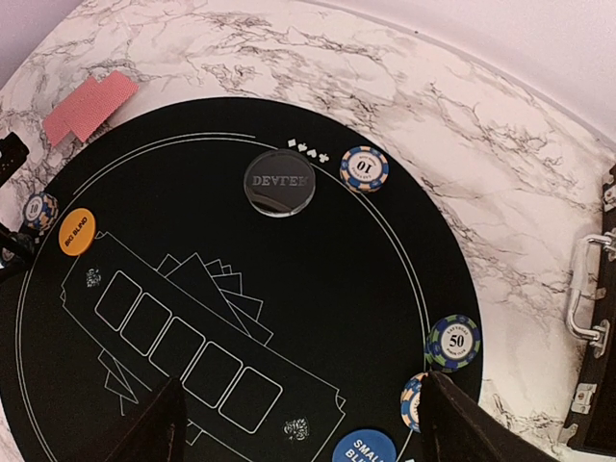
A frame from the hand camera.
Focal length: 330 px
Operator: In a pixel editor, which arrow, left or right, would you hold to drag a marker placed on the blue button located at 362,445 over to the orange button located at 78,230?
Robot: left
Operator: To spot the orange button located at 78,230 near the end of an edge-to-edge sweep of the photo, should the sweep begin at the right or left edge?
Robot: right
